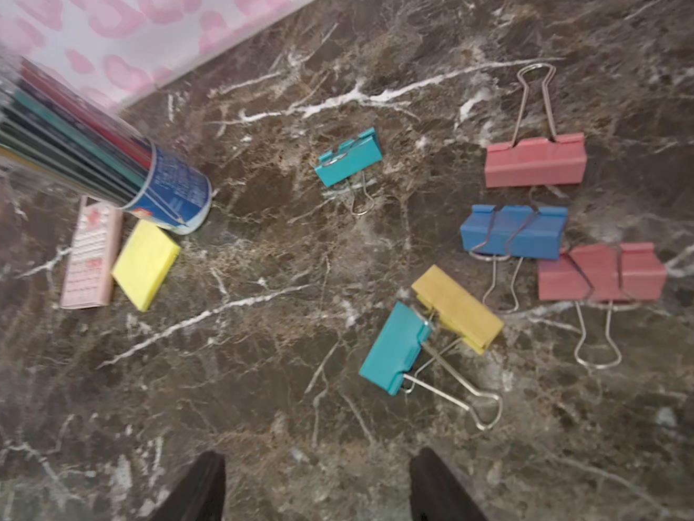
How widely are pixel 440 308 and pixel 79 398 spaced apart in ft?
1.331

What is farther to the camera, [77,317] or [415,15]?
[77,317]

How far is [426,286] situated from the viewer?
0.724ft

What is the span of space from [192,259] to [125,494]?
214 mm

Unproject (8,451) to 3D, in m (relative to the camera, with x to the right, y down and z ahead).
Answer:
(-0.429, 0.225, 0.398)

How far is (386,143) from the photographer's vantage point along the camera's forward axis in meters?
0.286

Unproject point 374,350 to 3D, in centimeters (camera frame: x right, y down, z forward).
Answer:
(1.6, 5.4, 23.0)

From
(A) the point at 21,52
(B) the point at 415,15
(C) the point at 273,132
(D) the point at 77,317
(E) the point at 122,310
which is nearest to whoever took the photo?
(B) the point at 415,15

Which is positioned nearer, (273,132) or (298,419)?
(298,419)

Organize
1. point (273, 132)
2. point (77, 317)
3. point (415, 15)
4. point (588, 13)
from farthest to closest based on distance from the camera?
1. point (77, 317)
2. point (273, 132)
3. point (415, 15)
4. point (588, 13)

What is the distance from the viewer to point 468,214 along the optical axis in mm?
247

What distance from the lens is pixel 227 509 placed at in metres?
0.262

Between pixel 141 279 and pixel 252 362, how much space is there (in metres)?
0.171

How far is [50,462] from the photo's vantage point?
360 millimetres

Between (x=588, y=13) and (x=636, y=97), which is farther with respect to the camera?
(x=588, y=13)

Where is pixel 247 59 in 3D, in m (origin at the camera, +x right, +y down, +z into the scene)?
(-0.111, -0.206, 0.383)

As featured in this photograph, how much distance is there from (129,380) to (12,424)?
0.764 ft

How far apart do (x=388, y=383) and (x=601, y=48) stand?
236 mm

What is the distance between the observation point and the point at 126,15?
15.79 inches

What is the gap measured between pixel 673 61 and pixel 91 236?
534 mm

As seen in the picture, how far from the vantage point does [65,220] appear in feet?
1.540

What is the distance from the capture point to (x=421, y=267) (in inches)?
9.85

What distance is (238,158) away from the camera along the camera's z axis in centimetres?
35.1
